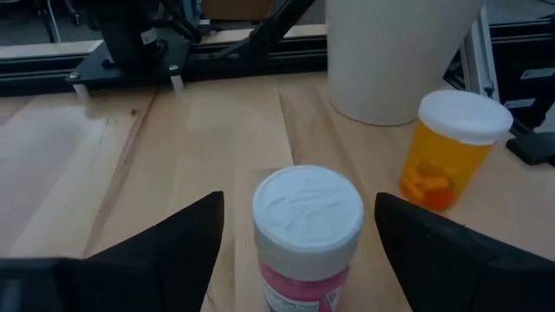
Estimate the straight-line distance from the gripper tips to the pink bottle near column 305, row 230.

around 22 mm

